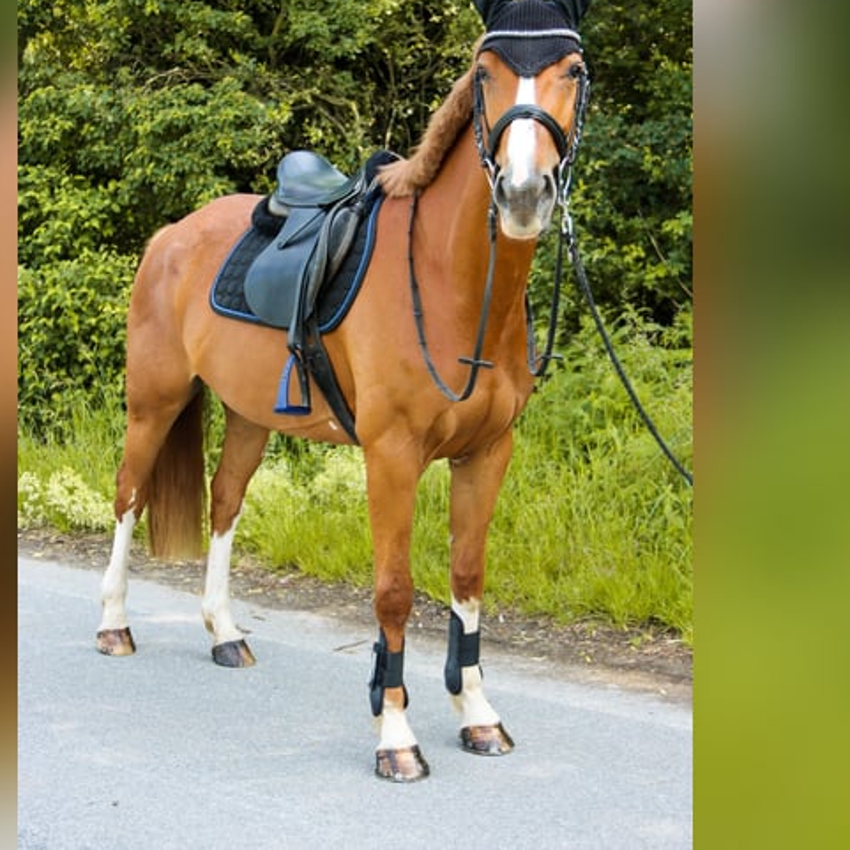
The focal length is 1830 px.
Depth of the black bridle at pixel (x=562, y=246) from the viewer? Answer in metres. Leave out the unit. 4.5
